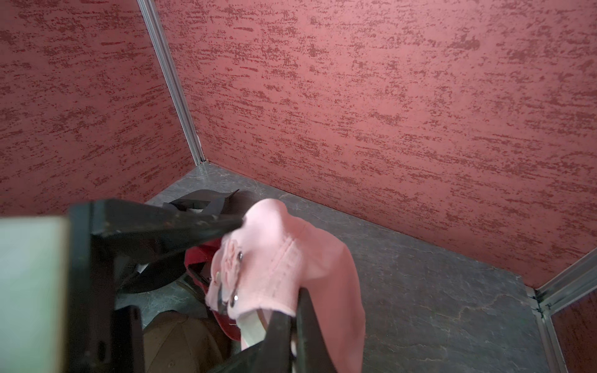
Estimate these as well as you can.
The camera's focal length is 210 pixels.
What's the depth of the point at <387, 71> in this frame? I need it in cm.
~42.6 centimetres

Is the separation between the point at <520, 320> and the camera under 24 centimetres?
no

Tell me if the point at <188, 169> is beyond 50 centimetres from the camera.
yes

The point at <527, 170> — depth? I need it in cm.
~40.4 centimetres

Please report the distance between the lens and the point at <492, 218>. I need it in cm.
~48.1 centimetres

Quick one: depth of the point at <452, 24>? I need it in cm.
~34.5 centimetres

